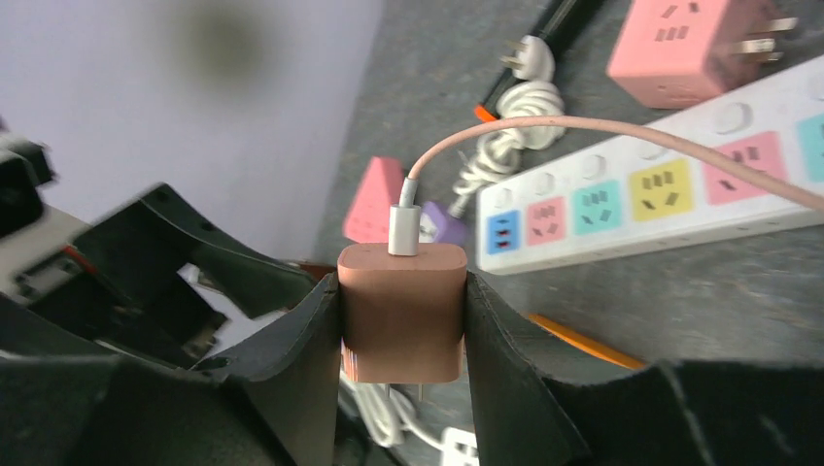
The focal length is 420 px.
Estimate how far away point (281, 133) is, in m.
0.769
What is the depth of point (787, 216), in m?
0.207
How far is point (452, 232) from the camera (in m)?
0.424
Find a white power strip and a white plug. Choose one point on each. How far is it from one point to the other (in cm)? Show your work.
White power strip: at (625, 199), depth ≈ 27.1 cm
White plug: at (531, 63), depth ≈ 34.7 cm
Gap in the image plane ≈ 12.6 cm
Depth gap = 34.7 - 27.1 = 7.6 cm
Straight-line distance = √(gap in the image plane² + depth gap²) = √(12.6² + 7.6²) = 14.7 cm
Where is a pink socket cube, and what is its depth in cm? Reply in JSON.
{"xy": [679, 62], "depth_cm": 23.3}
